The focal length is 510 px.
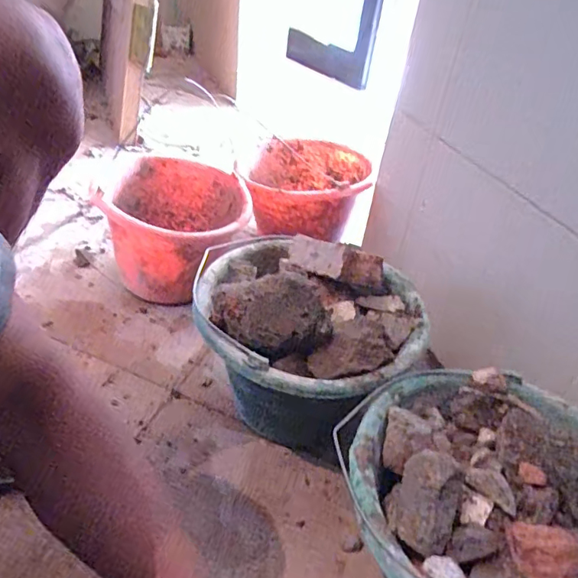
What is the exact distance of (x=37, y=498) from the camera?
1.193 feet

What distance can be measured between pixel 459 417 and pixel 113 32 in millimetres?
1068

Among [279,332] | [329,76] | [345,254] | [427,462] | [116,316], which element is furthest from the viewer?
[329,76]

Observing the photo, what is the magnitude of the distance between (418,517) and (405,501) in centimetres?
1.9

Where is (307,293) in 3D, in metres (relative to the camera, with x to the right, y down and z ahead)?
(0.019, 0.004, 0.508)

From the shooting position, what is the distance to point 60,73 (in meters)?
0.35

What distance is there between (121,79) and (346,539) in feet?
3.17

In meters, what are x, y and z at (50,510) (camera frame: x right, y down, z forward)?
(-0.170, 0.158, 0.363)

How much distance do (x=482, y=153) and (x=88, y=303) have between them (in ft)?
1.91

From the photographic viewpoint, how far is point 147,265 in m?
0.72

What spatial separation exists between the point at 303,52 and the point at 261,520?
1.48m

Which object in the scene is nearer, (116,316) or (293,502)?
(293,502)

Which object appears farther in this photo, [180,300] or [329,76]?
[329,76]

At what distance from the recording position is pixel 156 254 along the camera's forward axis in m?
0.69

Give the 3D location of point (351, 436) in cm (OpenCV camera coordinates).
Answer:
(5.5, 13.1, 45.1)

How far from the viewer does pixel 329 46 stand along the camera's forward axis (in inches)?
57.16

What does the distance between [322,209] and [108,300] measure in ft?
1.18

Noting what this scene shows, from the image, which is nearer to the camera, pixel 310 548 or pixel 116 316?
pixel 310 548

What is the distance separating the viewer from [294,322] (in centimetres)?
50.6

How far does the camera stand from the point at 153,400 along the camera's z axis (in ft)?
2.12

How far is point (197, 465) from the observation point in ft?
1.94

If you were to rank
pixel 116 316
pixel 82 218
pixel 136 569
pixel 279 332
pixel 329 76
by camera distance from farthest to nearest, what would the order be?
pixel 329 76 → pixel 82 218 → pixel 116 316 → pixel 279 332 → pixel 136 569

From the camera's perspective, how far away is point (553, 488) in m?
0.42
